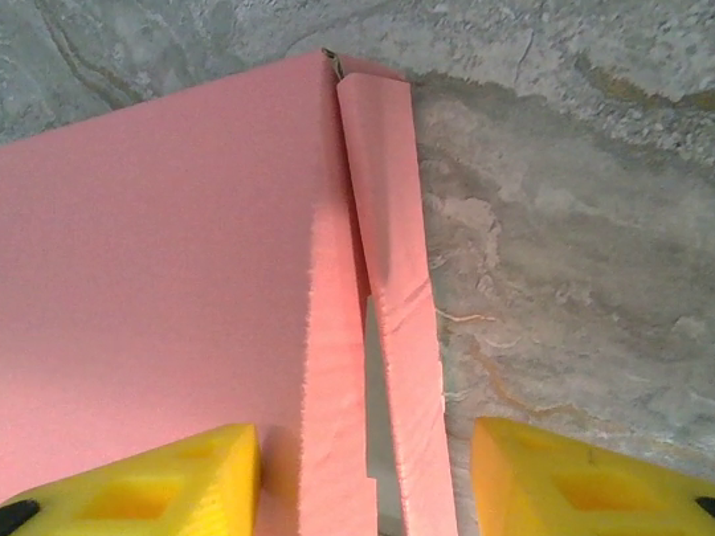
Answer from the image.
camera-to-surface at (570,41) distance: 10.2 centimetres.
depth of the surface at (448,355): 13.4 centimetres.
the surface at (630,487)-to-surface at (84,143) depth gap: 8.3 centimetres.
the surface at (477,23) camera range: 11.1 centimetres.
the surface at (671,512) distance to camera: 6.1 centimetres.
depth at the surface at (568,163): 10.8 centimetres.
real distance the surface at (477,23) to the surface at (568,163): 3.7 centimetres.
